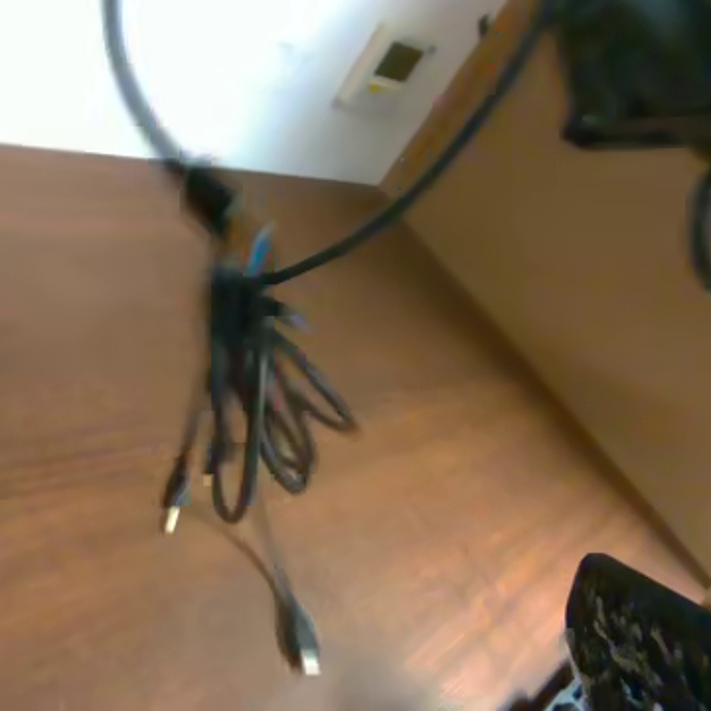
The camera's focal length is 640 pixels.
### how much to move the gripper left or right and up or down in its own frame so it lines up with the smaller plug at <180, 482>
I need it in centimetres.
It's 7.7 cm left and 24.8 cm down.

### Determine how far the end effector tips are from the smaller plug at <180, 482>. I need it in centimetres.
Looks like 43.5 cm.

